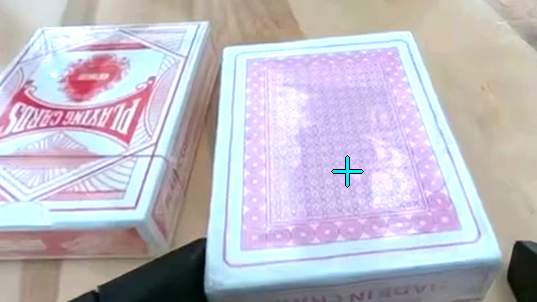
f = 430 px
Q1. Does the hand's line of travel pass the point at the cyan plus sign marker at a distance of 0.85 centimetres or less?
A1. nope

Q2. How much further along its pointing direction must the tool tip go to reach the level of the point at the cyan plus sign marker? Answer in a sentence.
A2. To be level with the point at the cyan plus sign marker, the gripper must still advance 0.7 centimetres.

